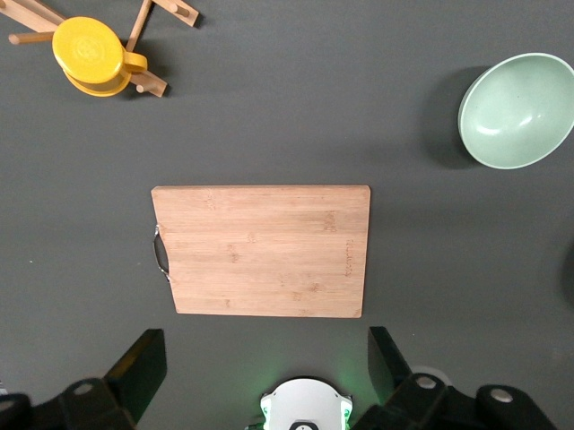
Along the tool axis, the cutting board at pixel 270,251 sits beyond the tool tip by 0.394 meters.
